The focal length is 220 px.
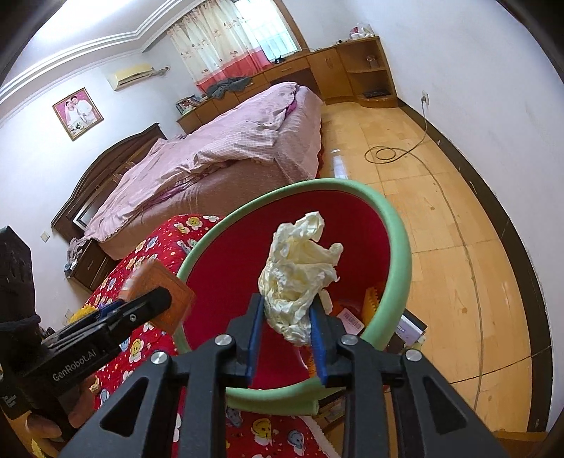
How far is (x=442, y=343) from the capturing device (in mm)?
479

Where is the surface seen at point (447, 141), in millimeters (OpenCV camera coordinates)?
(972, -611, 895)

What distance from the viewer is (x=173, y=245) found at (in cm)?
35.1

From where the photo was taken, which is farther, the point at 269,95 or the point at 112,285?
the point at 269,95

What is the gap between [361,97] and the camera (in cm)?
193.2

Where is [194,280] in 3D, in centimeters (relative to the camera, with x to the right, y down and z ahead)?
(-11.0, 4.4, 25.0)

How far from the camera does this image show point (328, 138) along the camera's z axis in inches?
66.52

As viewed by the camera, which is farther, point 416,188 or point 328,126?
point 328,126

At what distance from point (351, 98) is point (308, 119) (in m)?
1.55

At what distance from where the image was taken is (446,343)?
1.551 feet

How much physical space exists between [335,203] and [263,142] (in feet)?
1.95

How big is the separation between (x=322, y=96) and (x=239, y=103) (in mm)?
1183

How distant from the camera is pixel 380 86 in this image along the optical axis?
174.2 cm

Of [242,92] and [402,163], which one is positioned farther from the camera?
[242,92]

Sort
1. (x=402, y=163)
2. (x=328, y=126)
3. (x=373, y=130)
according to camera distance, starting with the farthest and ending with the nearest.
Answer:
(x=328, y=126), (x=373, y=130), (x=402, y=163)

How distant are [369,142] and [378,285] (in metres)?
1.46

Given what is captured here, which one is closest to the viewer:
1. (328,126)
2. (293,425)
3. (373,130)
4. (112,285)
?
(293,425)

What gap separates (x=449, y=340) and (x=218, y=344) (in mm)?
721

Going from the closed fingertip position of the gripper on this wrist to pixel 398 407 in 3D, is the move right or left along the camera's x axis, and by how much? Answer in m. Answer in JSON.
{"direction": "right", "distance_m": 0.038}

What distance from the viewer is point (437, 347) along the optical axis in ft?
1.58

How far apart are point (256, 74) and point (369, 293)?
10.321 feet

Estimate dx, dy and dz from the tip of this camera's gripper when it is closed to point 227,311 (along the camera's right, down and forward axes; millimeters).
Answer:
(-77, 56, 155)

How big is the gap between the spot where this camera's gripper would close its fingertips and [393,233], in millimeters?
92

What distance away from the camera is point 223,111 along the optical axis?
2.74 meters

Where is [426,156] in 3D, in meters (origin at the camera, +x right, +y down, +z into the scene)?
(0.889, -0.550, 1.043)

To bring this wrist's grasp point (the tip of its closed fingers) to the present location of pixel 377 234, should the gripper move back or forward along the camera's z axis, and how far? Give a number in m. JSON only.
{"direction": "forward", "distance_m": 0.070}

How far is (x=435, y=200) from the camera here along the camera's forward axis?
82.8cm
